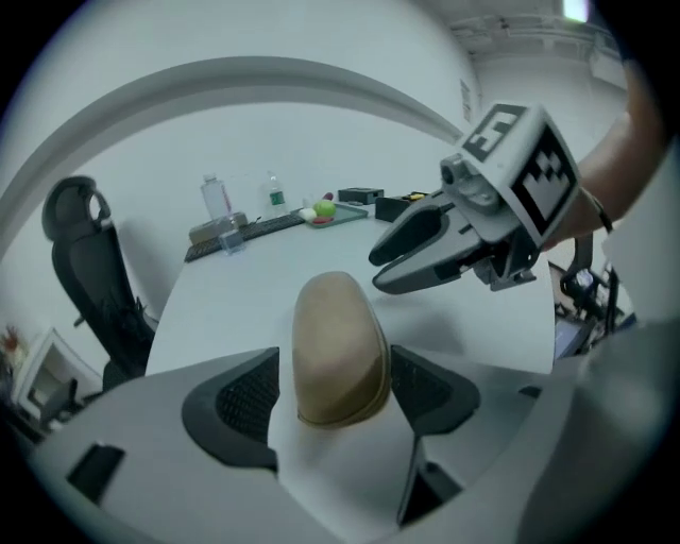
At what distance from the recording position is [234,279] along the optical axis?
0.308m

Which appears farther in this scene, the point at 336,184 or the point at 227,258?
the point at 336,184

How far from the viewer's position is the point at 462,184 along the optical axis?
101mm

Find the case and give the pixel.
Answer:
[337,351]

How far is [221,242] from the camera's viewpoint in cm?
38.7

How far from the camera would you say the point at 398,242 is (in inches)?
7.04

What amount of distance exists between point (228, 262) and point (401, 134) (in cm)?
137.9

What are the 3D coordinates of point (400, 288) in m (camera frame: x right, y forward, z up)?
(0.052, 0.128, -0.015)

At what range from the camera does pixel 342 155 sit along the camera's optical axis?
811 millimetres

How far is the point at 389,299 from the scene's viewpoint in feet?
0.766

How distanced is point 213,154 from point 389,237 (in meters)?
0.798

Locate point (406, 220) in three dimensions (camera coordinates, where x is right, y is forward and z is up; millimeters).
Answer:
(75, 164, 54)

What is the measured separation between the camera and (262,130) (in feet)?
1.798

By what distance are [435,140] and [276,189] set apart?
160.0 cm

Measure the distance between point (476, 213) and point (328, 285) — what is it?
13.7 centimetres

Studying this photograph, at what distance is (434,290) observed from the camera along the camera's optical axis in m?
0.238

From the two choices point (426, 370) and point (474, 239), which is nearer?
point (426, 370)

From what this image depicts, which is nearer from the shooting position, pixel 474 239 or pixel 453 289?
pixel 474 239
